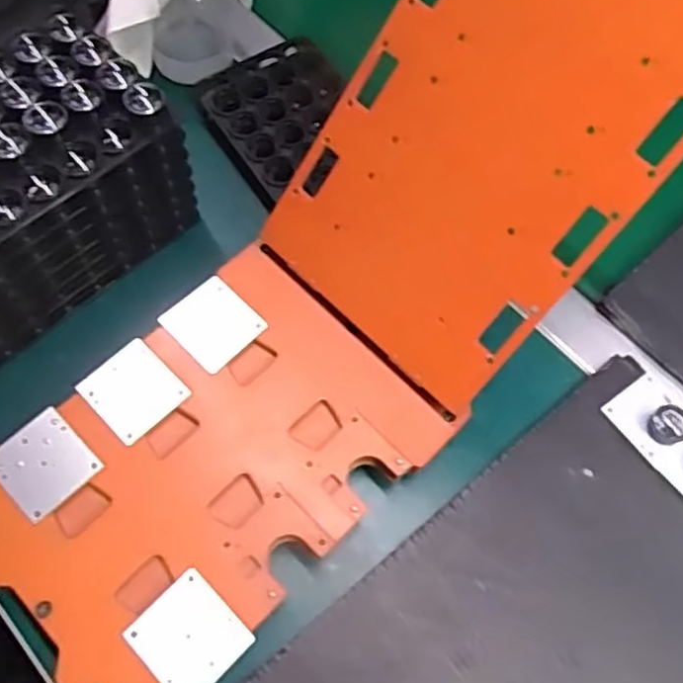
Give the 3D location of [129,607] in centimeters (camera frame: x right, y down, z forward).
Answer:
(-10.6, 13.2, 35.4)

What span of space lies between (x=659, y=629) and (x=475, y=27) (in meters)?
0.34

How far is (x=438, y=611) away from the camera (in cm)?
39.0

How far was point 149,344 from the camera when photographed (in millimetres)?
407

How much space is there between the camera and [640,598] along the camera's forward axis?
1.317ft

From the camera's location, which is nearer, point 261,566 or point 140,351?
point 261,566

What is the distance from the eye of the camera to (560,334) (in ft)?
1.50

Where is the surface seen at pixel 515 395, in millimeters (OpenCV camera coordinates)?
(106, 33, 435)

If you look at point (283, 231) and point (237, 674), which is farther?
point (283, 231)

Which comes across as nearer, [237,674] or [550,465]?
[237,674]

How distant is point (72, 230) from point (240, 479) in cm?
16.8

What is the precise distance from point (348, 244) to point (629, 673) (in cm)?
27.6

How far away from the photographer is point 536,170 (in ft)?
1.14

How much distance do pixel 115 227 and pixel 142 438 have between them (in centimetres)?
13.0

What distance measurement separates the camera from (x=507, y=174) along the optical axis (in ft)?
1.17

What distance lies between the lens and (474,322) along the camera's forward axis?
0.38 metres

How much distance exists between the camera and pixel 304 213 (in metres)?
0.41

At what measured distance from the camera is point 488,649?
38.3cm

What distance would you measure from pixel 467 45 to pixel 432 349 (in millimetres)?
159

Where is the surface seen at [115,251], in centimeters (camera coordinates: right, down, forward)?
(-14.2, -5.7, 43.6)

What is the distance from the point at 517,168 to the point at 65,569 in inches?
12.02
